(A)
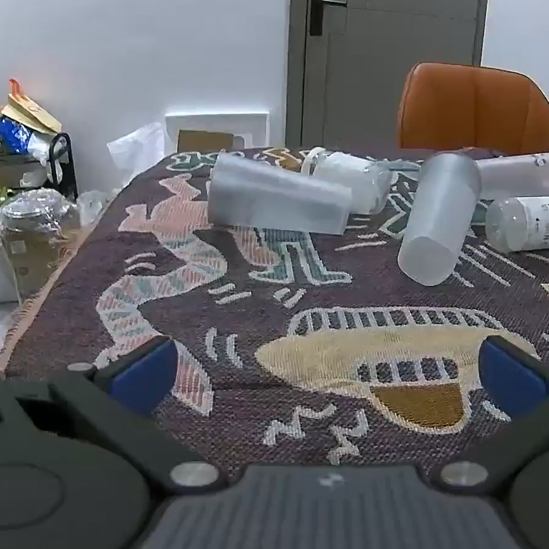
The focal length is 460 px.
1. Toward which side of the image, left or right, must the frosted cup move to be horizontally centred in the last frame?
Left
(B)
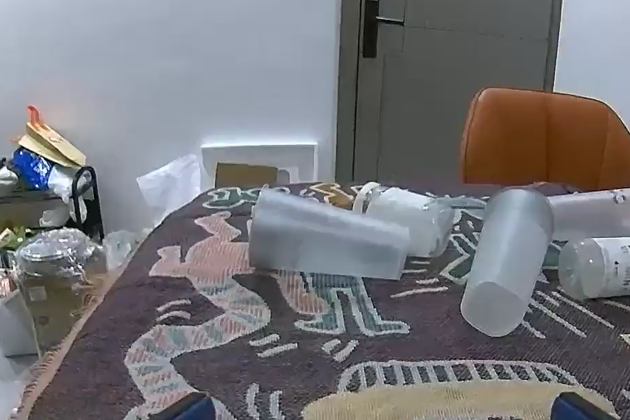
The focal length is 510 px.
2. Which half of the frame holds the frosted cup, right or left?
Right
